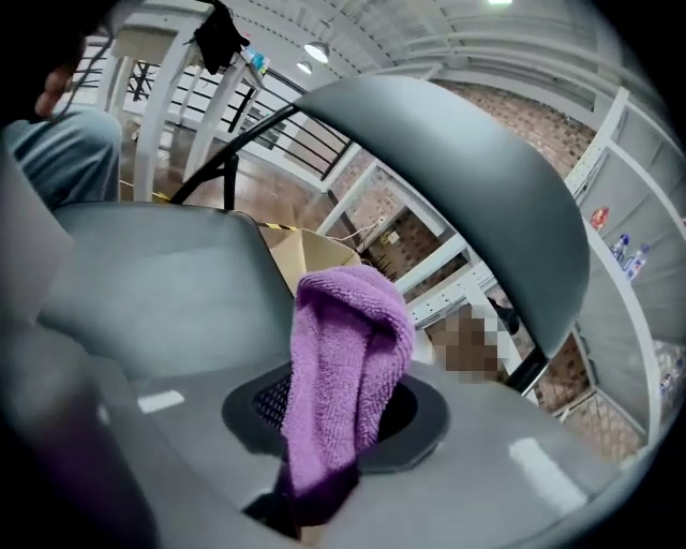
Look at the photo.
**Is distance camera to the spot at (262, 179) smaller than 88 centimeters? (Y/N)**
N.

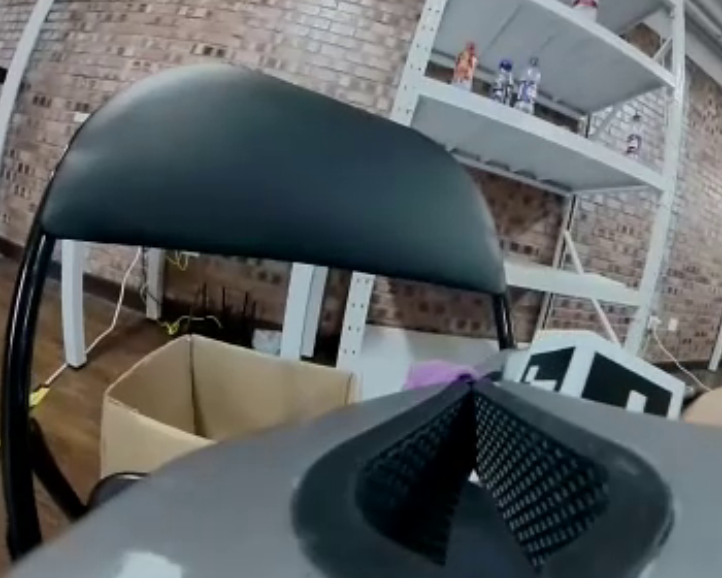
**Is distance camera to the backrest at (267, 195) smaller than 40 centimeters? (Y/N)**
Y.

